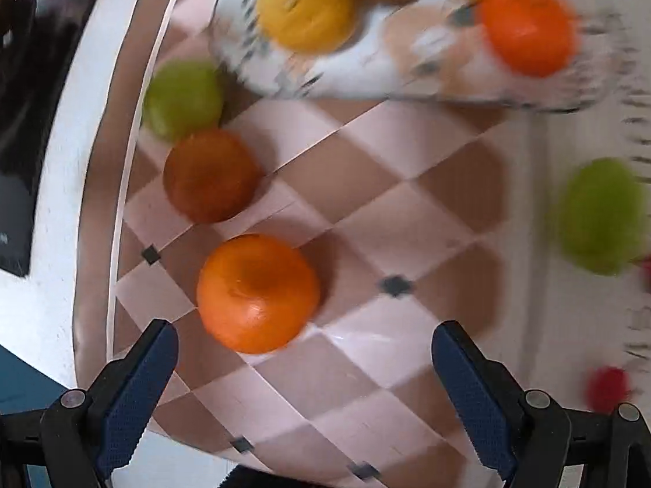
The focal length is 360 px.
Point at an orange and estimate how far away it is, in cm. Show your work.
Pixel: (255, 289)
Opposite edges: (208, 258), (302, 328)
Size in the image = √((302 − 208)² + (328 − 258)²) = 117 px
Actual size ≈ 5.9 cm
Distance = focal length × actual size / size in the image = 360 × 5.9 / 117 = 18.2 cm
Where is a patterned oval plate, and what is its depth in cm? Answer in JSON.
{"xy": [427, 48], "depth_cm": 19.6}
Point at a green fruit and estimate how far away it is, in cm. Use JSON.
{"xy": [184, 100], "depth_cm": 19.9}
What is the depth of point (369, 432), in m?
0.189
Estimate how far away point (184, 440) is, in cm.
22.1
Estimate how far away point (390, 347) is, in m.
0.192
